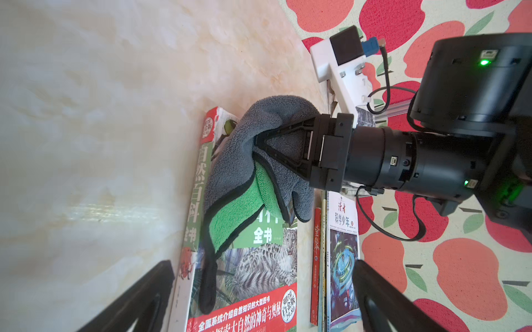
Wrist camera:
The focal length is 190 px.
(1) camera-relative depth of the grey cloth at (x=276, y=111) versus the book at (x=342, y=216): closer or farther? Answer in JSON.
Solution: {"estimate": "closer"}
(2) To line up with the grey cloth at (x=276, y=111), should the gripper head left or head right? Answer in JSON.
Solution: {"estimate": "right"}
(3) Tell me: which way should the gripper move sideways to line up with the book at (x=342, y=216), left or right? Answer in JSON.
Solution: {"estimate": "right"}
